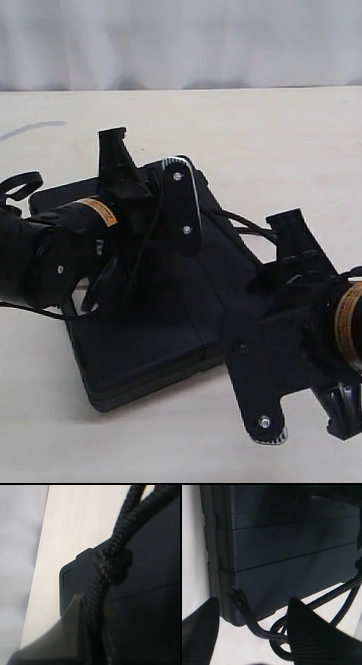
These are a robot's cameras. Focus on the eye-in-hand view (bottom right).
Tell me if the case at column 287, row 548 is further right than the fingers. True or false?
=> True
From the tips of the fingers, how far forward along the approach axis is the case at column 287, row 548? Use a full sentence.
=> Ignoring sideways offset, the case at column 287, row 548 is ahead of the fingertips along the tool axis by 9.0 cm.
